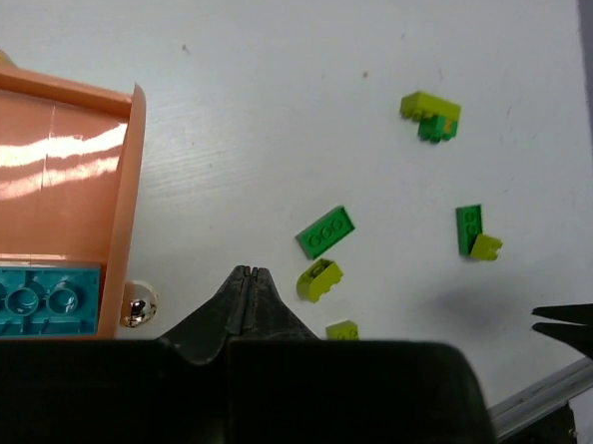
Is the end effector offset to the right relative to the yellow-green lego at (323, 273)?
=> No.
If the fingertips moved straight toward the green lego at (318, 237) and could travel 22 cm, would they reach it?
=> No.
